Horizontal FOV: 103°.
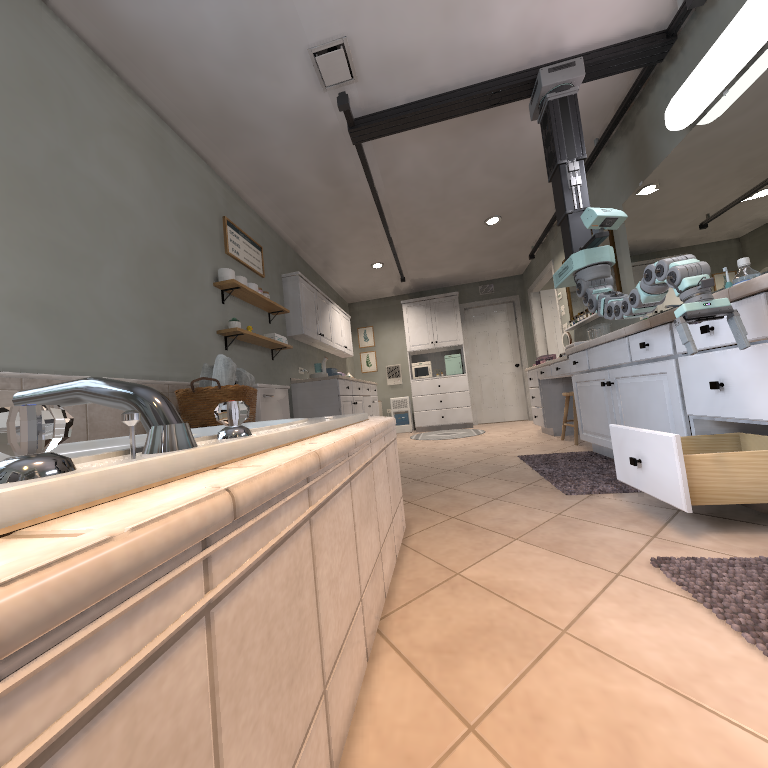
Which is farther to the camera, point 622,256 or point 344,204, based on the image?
point 344,204

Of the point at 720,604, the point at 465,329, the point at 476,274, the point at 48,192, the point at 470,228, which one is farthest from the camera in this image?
the point at 465,329

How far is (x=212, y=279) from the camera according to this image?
2.168 metres

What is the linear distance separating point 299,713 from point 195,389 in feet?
4.674

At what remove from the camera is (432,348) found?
4.851 m

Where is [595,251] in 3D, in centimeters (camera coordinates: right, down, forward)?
(108.2, -67.8, 154.2)

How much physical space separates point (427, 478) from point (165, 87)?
279.9cm

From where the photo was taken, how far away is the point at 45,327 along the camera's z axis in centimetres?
120.6

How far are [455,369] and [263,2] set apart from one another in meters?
4.106

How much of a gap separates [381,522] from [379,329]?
480.9cm

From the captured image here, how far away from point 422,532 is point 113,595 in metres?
1.180

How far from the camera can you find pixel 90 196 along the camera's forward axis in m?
1.426

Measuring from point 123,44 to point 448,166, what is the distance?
2101 millimetres

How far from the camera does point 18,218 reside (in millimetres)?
1163

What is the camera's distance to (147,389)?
42.1 centimetres

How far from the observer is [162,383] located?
5.476 ft

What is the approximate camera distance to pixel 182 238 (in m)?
1.941

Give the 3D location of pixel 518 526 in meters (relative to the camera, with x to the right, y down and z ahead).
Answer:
(0.529, 0.561, 1.186)

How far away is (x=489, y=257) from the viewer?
4300 mm

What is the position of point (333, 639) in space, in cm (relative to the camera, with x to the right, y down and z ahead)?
(-8.1, 41.1, 48.5)

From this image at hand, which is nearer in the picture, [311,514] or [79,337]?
[311,514]

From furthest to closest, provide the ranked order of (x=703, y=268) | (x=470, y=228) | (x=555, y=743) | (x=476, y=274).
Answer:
(x=476, y=274) → (x=470, y=228) → (x=703, y=268) → (x=555, y=743)
